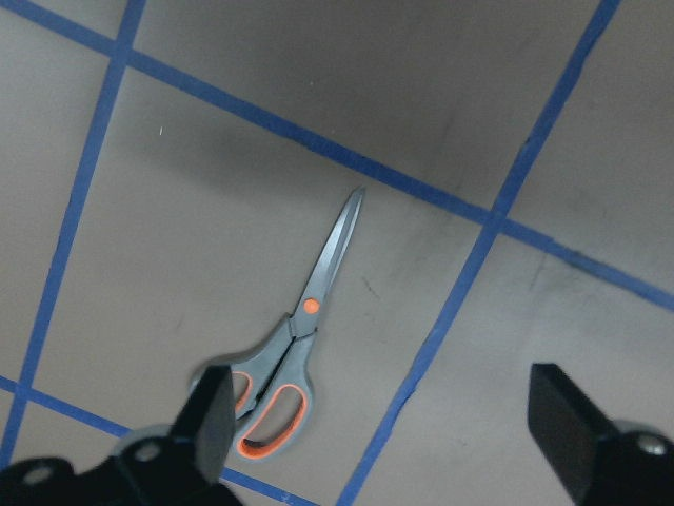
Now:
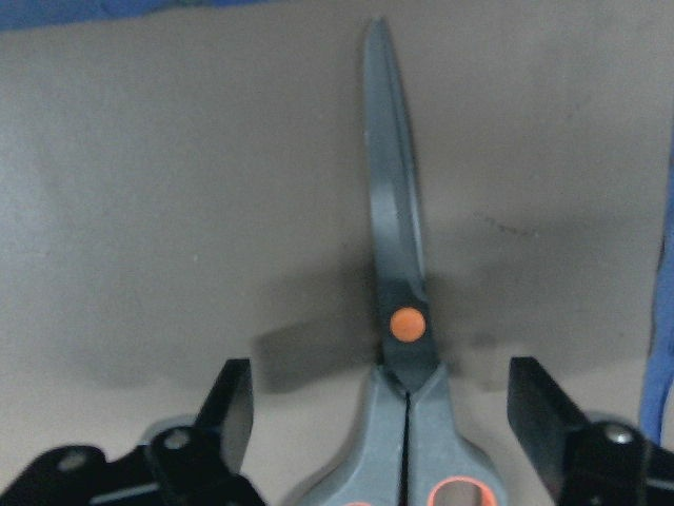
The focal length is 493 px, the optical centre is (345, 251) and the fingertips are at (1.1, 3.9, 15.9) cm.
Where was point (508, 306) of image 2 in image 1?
[356, 323]
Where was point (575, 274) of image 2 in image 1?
[389, 326]
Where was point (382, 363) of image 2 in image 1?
[291, 317]
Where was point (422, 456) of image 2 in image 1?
[286, 367]
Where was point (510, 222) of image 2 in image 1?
[374, 289]
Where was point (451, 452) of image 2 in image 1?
[298, 372]
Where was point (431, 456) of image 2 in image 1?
[289, 369]
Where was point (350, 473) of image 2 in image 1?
[250, 358]
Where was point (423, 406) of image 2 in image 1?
[298, 345]
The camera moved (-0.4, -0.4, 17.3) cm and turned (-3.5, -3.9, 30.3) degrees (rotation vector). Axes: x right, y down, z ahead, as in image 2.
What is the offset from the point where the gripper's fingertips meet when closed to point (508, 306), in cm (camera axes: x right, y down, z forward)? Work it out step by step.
Same point in image 1: (356, 323)
Lens distortion: small
With the camera's turn undone = (356, 323) rotated by (3.5, 3.9, -30.3) degrees = (415, 270)
Shift in x = 415 - 508 = -93 px
Pixels from centre = 415 - 345 = 70 px
Depth = (focal length × move right - pixels from centre × move ahead) / shift = (493 × (-0.4) - 70 × 17.3) / (-93) = (-197.2 - 1211) / (-93) = -1408.2 / (-93) = 15.1 cm
Right of the camera = (x - centre x) × depth / focal length = (508 - 345) × 15.1 / 493 = 5.0 cm
Down from the camera = (y - centre y) × depth / focal length = (306 - 251) × 15.1 / 493 = 1.7 cm
From the fingertips = (right, down, depth) - fingertips = (5.0, 1.7, 15.1) - (1.1, 3.9, 15.9) = (3.9, -2.2, -0.8) cm
Between the fingers? no
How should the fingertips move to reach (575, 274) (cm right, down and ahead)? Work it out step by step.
Same point in image 1: (389, 326)
Lens distortion: small
With the camera's turn undone = (389, 326) rotated by (3.5, 3.9, -30.3) degrees = (446, 256)
Shift in x = 446 - 575 = -129 px
Pixels from centre = 446 - 345 = 101 px
Depth = (focal length × move right - pixels from centre × move ahead) / shift = (493 × (-0.4) - 101 × 17.3) / (-129) = (-197.2 - 1747.3) / (-129) = -1944.5 / (-129) = 15.1 cm
Right of the camera = (x - centre x) × depth / focal length = (575 - 345) × 15.1 / 493 = 7.0 cm
Down from the camera = (y - centre y) × depth / focal length = (274 - 251) × 15.1 / 493 = 0.7 cm
From the fingertips = (right, down, depth) - fingertips = (7.0, 0.7, 15.1) - (1.1, 3.9, 15.9) = (5.9, -3.2, -0.8) cm
Between the fingers? no
